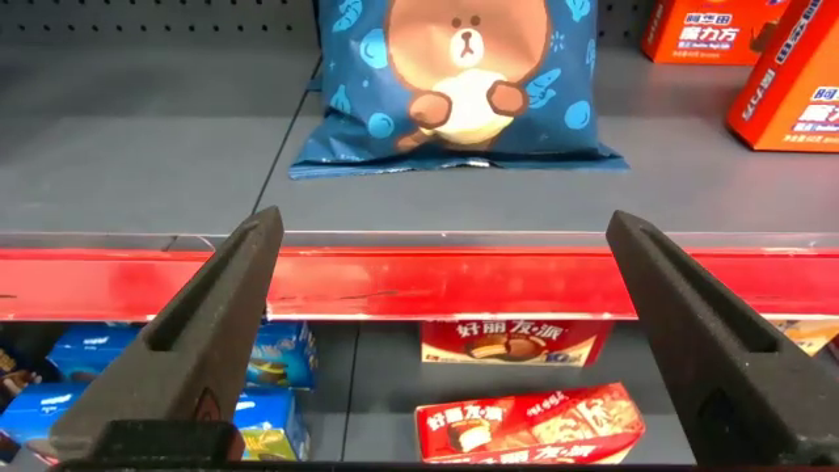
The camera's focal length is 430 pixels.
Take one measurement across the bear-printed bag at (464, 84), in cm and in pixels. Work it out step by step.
Actual span: about 15.9 cm
Opposite edges: (323, 88), (591, 81)
Apparent span = sqrt((591 - 323)^2 + (88 - 81)^2) = 268 px
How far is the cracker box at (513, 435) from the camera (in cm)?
45.9
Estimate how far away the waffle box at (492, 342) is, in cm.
58.0
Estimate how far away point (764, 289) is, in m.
0.229
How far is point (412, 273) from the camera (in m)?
0.225
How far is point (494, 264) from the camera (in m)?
0.222
